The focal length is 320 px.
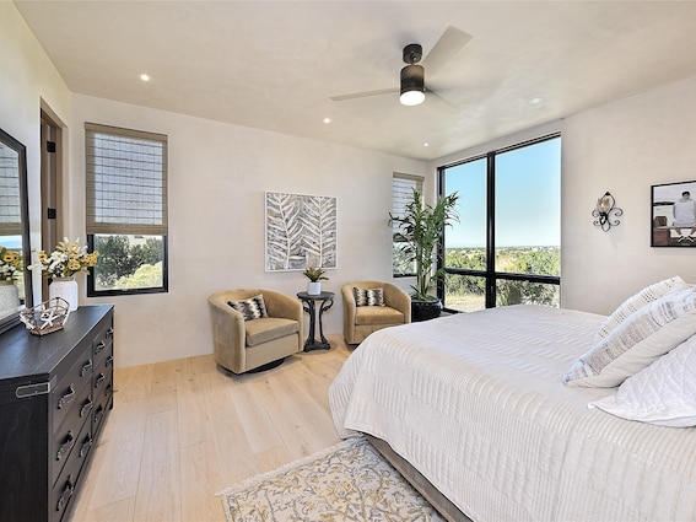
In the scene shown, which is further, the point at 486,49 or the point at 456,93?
the point at 456,93

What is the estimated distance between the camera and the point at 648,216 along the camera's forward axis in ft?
9.69

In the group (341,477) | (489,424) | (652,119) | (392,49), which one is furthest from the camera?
(652,119)

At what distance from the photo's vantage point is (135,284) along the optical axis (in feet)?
11.3

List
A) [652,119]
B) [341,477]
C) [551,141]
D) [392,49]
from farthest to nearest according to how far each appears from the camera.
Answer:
1. [551,141]
2. [652,119]
3. [392,49]
4. [341,477]

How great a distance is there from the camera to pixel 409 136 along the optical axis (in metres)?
4.23

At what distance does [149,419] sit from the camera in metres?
2.43

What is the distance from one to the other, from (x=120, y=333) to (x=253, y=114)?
275 centimetres

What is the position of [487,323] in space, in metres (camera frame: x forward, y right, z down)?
(2.26, 1.01, 0.45)

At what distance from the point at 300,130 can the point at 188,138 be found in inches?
50.9

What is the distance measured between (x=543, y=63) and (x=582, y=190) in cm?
163

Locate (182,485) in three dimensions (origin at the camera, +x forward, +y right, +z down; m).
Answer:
(1.77, -0.92, 1.24)

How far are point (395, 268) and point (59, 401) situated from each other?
4354 mm

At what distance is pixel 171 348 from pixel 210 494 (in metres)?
2.29

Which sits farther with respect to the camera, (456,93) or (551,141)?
(551,141)

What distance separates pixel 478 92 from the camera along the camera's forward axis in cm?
299

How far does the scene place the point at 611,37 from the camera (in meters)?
2.15

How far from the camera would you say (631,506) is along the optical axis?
862mm

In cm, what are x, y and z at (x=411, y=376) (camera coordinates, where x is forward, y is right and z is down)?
(164, 33, 60)

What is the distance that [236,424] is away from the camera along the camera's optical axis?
7.75ft

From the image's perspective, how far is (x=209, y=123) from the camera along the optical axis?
3716mm

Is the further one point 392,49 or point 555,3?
point 392,49

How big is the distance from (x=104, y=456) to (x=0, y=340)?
0.97 metres
